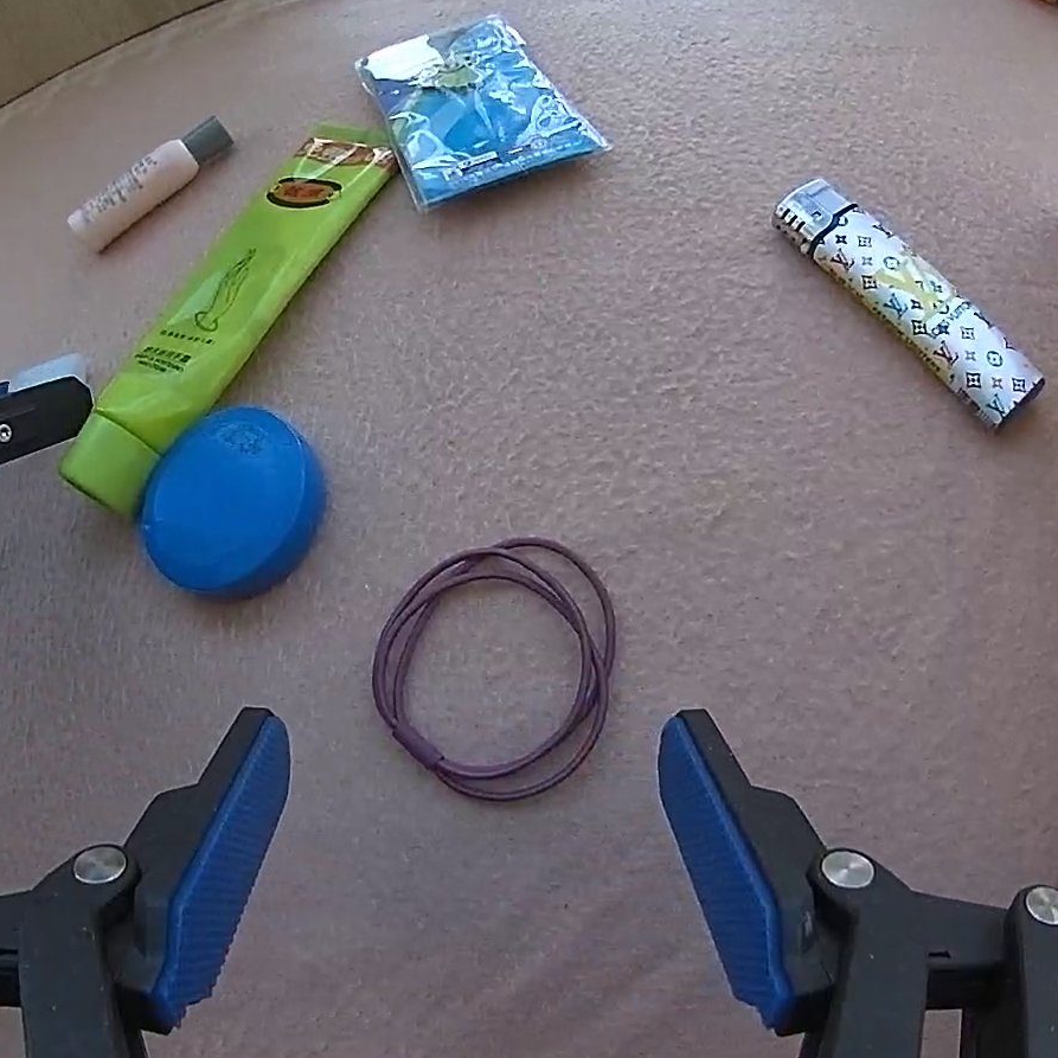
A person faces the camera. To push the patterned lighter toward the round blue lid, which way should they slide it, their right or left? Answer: right
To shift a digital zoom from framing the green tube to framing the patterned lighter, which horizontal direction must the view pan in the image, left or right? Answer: right
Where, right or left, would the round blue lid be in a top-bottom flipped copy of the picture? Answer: left
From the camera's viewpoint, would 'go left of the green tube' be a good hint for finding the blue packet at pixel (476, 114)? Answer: no
